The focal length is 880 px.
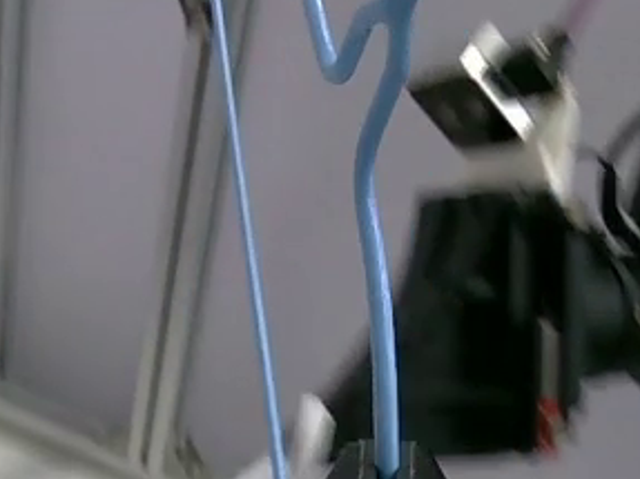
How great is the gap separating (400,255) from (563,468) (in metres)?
0.252

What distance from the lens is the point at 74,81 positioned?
0.920 meters

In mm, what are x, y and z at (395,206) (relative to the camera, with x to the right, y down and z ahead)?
(68, -28, 784)

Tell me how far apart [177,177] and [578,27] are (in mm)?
340

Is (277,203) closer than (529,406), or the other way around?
(529,406)

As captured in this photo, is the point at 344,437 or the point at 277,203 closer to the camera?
the point at 344,437

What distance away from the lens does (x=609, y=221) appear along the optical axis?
367 millimetres

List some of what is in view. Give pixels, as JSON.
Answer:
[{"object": "blue hanger", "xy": [375, 261]}]

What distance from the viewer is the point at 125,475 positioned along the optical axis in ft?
2.787

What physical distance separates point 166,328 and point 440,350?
0.508 metres

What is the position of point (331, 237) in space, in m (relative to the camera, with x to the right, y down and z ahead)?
(0.011, 0.000, 0.820)

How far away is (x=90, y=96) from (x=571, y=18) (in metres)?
0.481

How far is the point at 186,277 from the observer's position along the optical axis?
30.51 inches

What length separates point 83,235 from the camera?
3.167 feet

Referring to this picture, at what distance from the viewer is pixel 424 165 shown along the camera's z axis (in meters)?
0.764

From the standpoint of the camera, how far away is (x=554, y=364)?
1.034ft

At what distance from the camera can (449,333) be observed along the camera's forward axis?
322 mm

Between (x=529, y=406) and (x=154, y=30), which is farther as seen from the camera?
(x=154, y=30)
